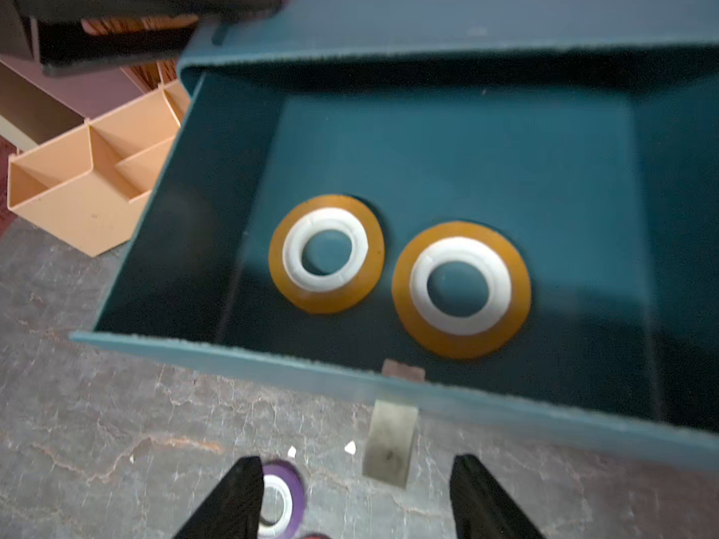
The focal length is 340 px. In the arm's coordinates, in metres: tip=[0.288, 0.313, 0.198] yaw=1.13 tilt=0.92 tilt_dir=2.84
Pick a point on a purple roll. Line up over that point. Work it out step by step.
Purple roll: pixel (280, 503)
Spot straight below the gripper: (353, 476)
Offset right in the image ~ -0.092 m
Offset up in the image ~ -0.026 m
Image right, in the arm's axes = (cos(yaw), sin(yaw)) = (cos(1.13), sin(1.13)) = (0.427, 0.904)
Image up, in the arm's axes = (-sin(yaw), cos(yaw)) = (-0.904, 0.427)
Move = offset right * image right + offset up * image up = -0.092 * (0.427, 0.904) + (-0.026) * (-0.904, 0.427) = (-0.016, -0.094) m
New position = tip + move = (0.288, 0.313) + (-0.016, -0.094) = (0.272, 0.219) m
Distance to move = sqrt((-0.016)**2 + (-0.094)**2) = 0.095 m
Lined up to begin with (within 0.02 m)? 0.095 >= 0.02, so no
